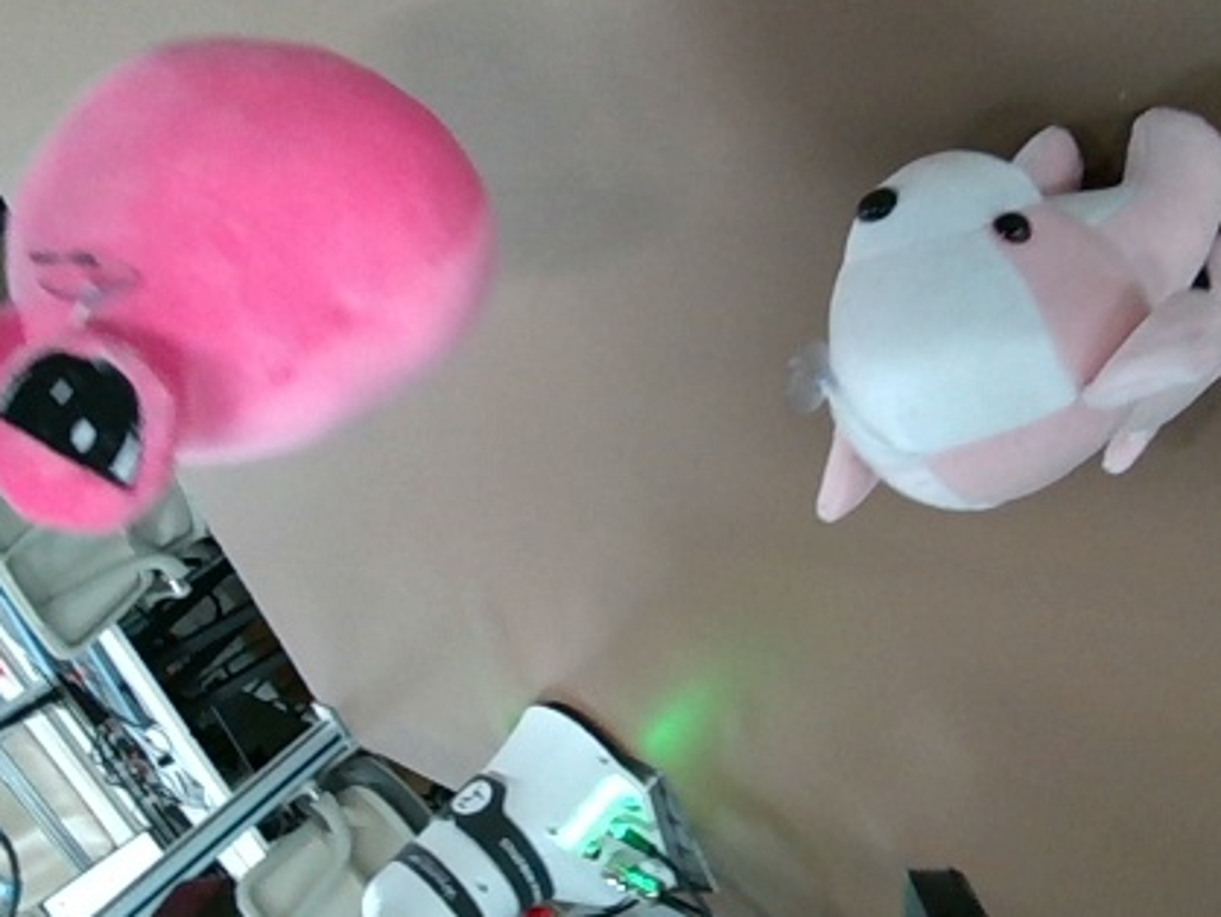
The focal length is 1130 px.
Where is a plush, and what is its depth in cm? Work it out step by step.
Pixel: (1029, 322)
Edges: (993, 160), (1065, 473)
Size in pixels = sqrt((1065 - 993)^2 + (473 - 160)^2) = 321 px
Physical size ≈ 10.2 cm
Distance from the camera = focal length * physical size / size in pixels = 1130 * 10.2 / 321 = 35.9 cm
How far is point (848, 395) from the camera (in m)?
0.359
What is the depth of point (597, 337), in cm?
71.0
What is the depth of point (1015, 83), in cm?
44.5
